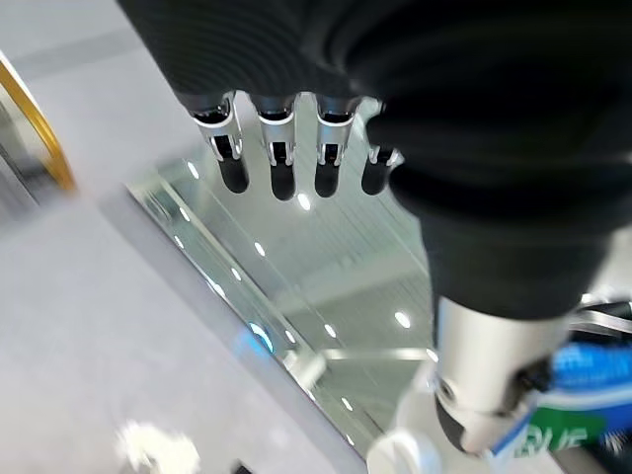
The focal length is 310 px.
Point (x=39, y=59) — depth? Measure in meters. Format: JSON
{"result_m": 0.435}
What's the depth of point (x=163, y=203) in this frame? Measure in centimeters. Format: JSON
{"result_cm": 46.2}
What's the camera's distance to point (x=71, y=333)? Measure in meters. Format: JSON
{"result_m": 0.370}
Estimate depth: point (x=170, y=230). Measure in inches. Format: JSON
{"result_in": 17.9}
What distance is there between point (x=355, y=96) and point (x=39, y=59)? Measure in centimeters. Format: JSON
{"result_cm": 60.7}
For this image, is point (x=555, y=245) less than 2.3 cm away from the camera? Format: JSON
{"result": false}
